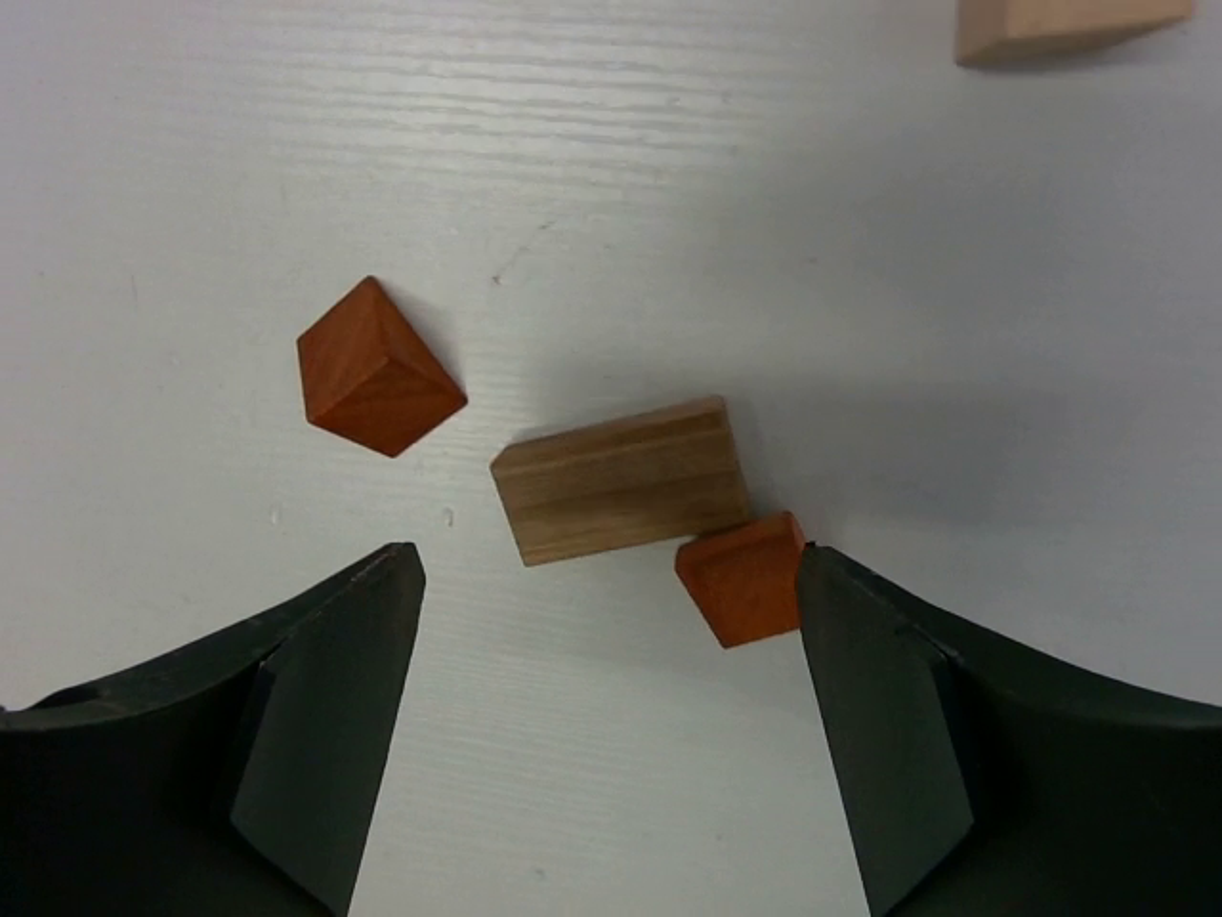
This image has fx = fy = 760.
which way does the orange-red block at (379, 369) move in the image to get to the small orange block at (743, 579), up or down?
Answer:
down
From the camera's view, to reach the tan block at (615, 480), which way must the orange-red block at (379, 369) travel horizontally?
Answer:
right
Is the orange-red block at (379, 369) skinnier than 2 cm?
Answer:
No
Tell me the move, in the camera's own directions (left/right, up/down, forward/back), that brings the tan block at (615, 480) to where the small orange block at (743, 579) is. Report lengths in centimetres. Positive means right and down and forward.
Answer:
(3.1, 2.4, 0.0)
